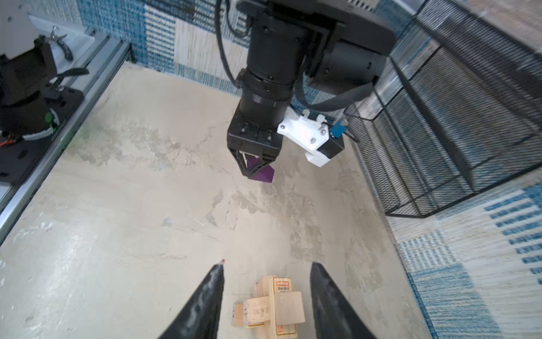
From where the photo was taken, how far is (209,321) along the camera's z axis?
2.90 inches

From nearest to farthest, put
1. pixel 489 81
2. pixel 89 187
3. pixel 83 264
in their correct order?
1. pixel 83 264
2. pixel 89 187
3. pixel 489 81

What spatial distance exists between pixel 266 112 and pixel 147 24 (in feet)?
1.63

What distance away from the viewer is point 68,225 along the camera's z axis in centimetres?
26.5

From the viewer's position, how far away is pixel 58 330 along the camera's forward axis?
21.5 centimetres

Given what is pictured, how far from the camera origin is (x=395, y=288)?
0.43 meters

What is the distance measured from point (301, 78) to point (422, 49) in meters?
0.56

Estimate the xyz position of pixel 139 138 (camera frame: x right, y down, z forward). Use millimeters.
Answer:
(-261, -57, 377)

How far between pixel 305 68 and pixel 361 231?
419mm

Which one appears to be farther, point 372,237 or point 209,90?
point 209,90

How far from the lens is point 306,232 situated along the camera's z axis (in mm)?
418

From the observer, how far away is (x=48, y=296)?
0.737ft

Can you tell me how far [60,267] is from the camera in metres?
0.24

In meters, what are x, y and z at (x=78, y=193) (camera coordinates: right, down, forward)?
(-0.293, 0.034, 0.289)

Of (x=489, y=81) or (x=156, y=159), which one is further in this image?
(x=489, y=81)

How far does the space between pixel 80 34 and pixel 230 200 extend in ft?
1.72

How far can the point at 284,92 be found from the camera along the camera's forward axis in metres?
0.20

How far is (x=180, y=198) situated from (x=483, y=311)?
599 millimetres

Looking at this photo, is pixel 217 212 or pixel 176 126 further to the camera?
pixel 176 126

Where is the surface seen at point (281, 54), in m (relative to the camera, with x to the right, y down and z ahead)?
(0.009, -0.097, 0.172)

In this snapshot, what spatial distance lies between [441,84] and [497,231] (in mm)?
329

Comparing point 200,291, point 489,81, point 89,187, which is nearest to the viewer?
point 200,291

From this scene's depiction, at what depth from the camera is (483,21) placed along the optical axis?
0.41 metres
